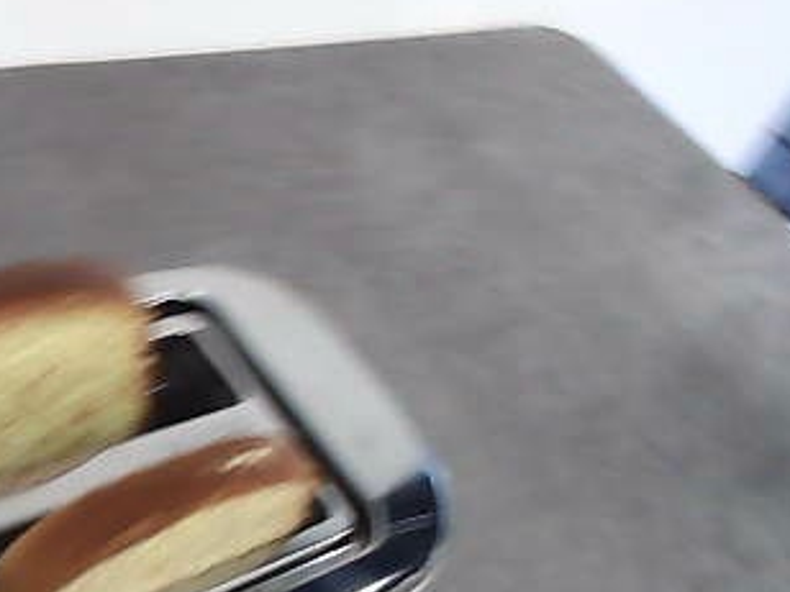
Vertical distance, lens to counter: 46.3 centimeters
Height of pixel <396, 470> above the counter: 18.6 centimeters
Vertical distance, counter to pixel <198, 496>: 22.8 centimeters
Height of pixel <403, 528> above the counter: 18.6 centimeters
